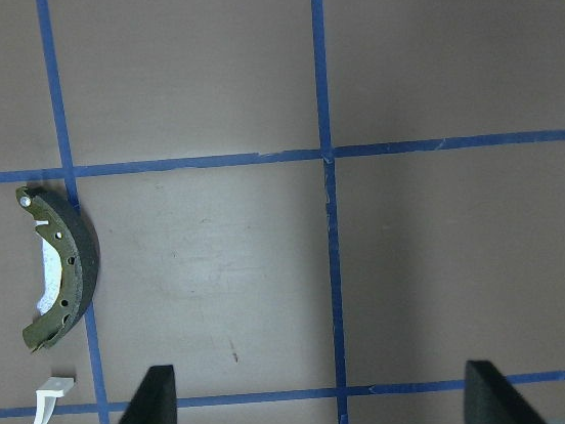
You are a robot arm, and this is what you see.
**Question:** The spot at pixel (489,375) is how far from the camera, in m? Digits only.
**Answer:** 0.130

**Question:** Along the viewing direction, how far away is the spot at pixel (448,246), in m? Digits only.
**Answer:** 0.454

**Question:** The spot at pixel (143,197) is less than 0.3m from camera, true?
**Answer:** Nope.

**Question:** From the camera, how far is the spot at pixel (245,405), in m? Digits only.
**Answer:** 0.493

